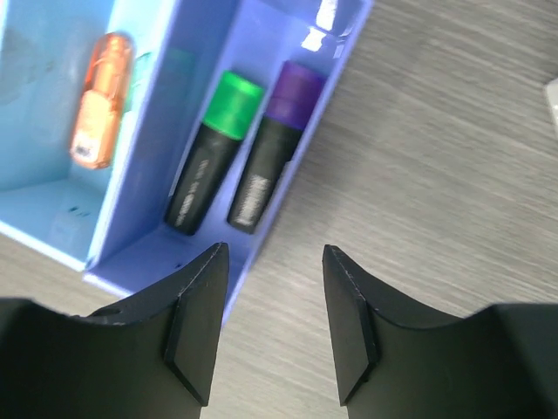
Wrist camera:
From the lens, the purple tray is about 0.198 meters away.
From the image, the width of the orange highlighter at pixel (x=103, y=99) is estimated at 0.026 meters.
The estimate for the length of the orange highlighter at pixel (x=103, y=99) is 0.085 meters.
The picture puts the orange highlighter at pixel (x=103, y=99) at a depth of 0.210 meters.
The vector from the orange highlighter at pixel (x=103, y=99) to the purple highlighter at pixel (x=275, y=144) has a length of 0.112 meters.
